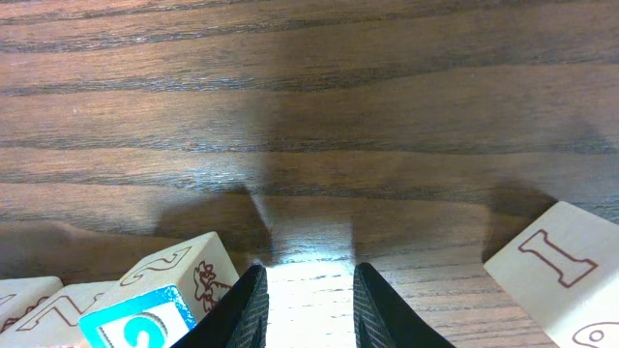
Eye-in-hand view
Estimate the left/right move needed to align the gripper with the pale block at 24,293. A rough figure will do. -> It comes to 9 centimeters left.
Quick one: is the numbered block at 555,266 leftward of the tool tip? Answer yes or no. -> no
